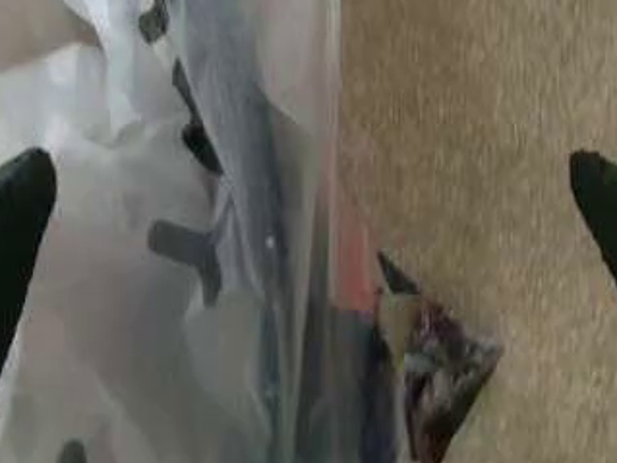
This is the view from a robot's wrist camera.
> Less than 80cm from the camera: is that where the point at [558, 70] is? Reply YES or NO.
YES.
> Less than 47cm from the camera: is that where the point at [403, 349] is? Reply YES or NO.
YES.
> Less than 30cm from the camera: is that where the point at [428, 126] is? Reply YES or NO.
NO.
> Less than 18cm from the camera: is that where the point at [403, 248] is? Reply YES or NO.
NO.
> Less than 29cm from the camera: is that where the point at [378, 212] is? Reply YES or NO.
NO.
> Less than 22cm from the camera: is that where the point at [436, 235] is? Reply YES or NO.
NO.
